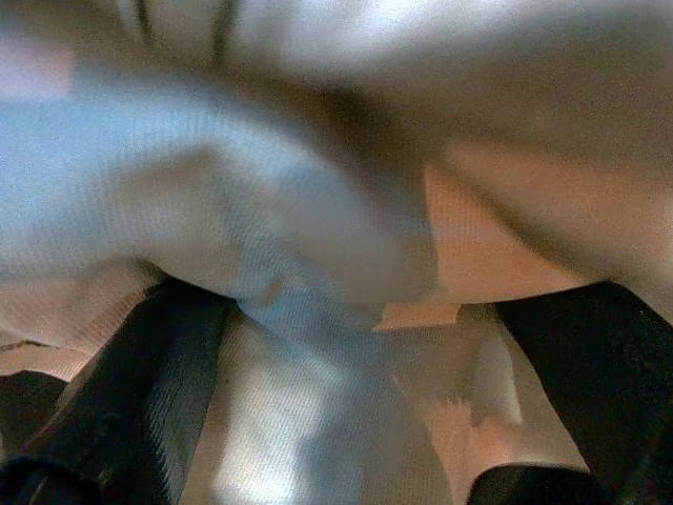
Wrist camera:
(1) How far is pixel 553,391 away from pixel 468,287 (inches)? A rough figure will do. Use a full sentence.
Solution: Between pixel 553,391 and pixel 468,287, the distance is 1 inch.
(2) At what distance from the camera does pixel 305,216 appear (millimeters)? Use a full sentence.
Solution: Pixel 305,216 appears at a camera distance of 60 millimeters.
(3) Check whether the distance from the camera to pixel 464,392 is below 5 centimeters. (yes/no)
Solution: no
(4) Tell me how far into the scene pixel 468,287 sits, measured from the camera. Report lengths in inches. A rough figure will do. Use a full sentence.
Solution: From where the picture was taken, pixel 468,287 is about 3 inches away.
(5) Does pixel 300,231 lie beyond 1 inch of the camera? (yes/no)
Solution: yes
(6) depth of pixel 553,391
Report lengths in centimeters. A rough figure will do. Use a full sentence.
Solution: Pixel 553,391 has a depth from the camera of 8 centimeters.
